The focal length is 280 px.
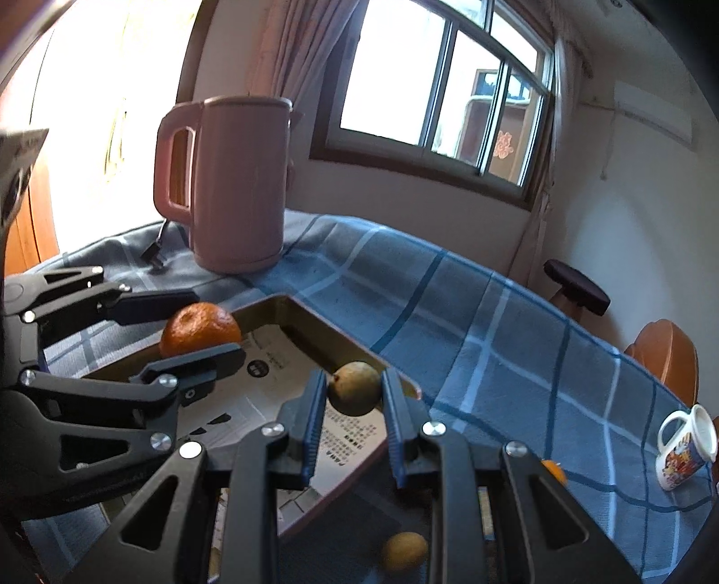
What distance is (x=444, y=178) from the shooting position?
1.309 metres

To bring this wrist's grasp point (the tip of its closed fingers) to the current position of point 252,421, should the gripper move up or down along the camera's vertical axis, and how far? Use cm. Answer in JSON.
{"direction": "down", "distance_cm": 4.4}

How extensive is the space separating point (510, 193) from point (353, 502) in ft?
7.168

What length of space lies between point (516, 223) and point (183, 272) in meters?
2.261

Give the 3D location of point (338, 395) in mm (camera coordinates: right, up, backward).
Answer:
(-6, -38, -113)

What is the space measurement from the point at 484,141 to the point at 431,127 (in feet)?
1.683

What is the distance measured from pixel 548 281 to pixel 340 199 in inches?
75.12

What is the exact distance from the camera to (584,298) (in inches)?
54.34

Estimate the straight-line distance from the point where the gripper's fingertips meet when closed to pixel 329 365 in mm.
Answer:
104

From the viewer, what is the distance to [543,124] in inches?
55.35

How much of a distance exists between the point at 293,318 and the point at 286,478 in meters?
0.181

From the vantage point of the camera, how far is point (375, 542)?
0.118 meters

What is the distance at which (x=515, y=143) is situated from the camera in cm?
155.7

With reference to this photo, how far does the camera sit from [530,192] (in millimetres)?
1750

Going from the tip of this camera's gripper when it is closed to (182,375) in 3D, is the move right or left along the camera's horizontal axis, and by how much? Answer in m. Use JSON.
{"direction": "left", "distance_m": 0.071}

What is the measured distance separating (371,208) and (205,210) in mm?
1045

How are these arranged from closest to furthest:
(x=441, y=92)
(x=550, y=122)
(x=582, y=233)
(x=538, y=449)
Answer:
(x=538, y=449) < (x=441, y=92) < (x=550, y=122) < (x=582, y=233)

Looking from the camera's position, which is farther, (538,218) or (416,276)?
(538,218)

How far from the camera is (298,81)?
67.2 cm

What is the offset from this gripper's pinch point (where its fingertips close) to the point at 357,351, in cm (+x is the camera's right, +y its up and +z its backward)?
(0.3, 0.4, -7.0)

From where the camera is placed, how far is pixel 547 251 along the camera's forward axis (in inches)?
77.91

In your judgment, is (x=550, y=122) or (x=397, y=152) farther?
(x=550, y=122)

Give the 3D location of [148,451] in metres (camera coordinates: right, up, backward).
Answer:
(-0.061, -0.044, -0.058)

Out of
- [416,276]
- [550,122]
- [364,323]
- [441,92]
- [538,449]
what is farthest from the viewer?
[550,122]

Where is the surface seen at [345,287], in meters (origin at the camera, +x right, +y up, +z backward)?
(-0.007, 0.025, -0.342)

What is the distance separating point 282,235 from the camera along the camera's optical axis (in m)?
0.375
